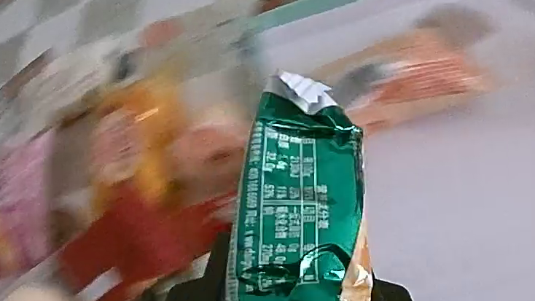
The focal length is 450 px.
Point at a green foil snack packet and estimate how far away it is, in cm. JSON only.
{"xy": [301, 227], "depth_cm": 8.8}
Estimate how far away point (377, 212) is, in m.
0.22
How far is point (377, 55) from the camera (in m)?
0.22
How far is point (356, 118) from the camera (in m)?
0.21
